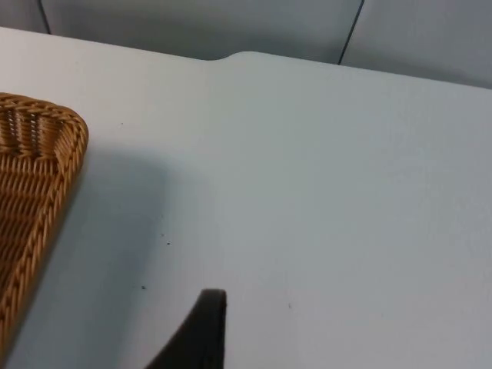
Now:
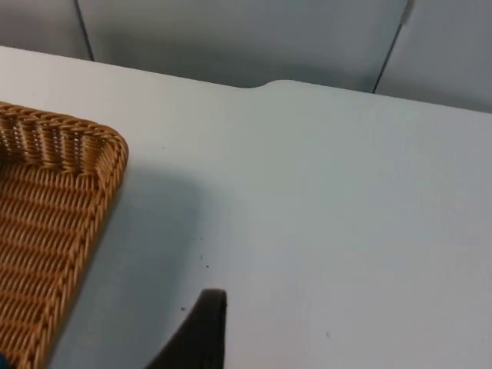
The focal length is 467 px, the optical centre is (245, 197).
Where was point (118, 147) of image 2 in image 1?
[78, 129]
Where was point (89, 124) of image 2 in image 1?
[46, 105]
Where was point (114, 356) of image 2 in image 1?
[79, 344]
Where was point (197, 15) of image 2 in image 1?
out of view
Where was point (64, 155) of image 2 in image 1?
[20, 138]
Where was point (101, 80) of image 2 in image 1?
[58, 58]
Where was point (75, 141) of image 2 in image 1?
[32, 123]
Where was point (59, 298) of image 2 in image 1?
[16, 288]
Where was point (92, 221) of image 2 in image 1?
[51, 207]
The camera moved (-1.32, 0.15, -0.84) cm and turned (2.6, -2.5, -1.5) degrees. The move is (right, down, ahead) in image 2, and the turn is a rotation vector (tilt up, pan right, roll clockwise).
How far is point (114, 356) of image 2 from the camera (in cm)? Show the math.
Same point in image 1: (79, 344)
Lens distortion: small
Corrected for the turn = (79, 344) rotated by (-2.6, 2.5, 1.5) degrees = (95, 361)
Shift in x = 95 - 114 = -19 px
Pixels from centre = 95 - 245 = -150 px
Depth = (focal length * move right - pixels from centre * move ahead) / shift = (467 * (-1.32) - (-150) * (-0.84)) / (-19) = (-616.44 - 126) / (-19) = -742.44 / (-19) = 39.1 cm
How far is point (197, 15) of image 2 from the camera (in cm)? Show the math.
Same point in image 1: out of view, so can't triangulate
Depth: about 57.2 cm
